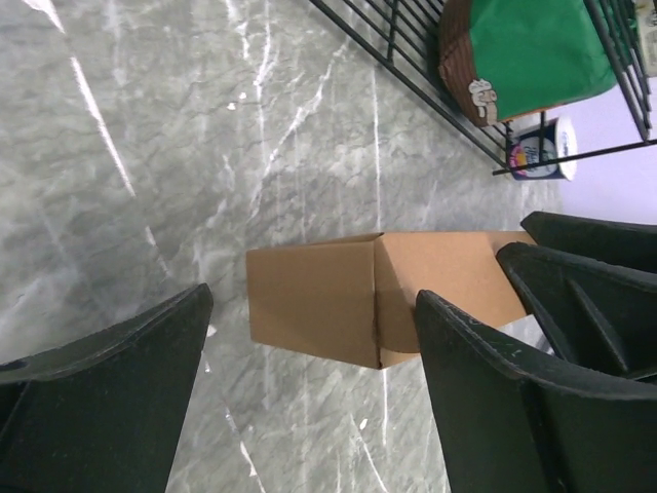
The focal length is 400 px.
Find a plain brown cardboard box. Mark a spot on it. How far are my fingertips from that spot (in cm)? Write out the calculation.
Where the fingertips would meet: pixel (311, 297), depth ≈ 14.9 cm
Plain brown cardboard box: pixel (336, 300), depth ≈ 17.4 cm
Forward = object depth − fingertip depth = 17.4 − 14.9 = 2.5 cm
Right of the fingertips ≈ 1.0 cm
Down from the fingertips ≈ 0.5 cm
Total distance = √(forward² + right² + down²) = √(2.5² + 1.0² + 0.5²) = 2.7 cm
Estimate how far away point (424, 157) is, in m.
0.350
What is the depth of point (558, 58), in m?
0.291
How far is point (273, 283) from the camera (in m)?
0.206
